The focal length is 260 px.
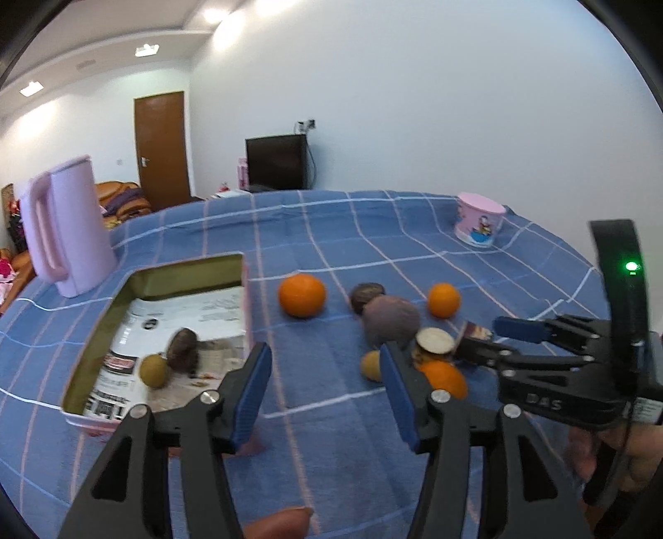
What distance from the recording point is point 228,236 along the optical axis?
1.296 ft

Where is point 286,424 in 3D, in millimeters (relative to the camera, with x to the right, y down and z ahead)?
(-26, 94, 150)

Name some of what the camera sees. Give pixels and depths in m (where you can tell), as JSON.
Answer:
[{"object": "dark fruit", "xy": [182, 348], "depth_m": 0.166}, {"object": "pink tin box", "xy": [187, 270], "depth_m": 0.257}, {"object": "small green-brown fruit", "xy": [154, 370], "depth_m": 0.152}, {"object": "pink kettle", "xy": [71, 228]}]

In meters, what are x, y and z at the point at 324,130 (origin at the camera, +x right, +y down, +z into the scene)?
(0.001, -1.000, 1.447)

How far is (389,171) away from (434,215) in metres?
0.922

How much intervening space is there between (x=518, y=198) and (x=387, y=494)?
115.9 cm

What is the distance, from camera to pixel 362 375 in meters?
0.186

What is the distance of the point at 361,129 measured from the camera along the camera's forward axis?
4.136 feet

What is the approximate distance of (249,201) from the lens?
0.426 m

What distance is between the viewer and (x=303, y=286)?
0.236m

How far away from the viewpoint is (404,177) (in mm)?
1202

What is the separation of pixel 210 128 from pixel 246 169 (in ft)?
4.477

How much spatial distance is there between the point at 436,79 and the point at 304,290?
125.8 cm

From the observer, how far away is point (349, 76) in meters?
1.130

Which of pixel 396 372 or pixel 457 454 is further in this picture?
pixel 396 372

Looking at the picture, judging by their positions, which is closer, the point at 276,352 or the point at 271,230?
the point at 276,352

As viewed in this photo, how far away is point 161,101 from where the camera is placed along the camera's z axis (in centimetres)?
258.9

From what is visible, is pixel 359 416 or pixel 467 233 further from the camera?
pixel 467 233
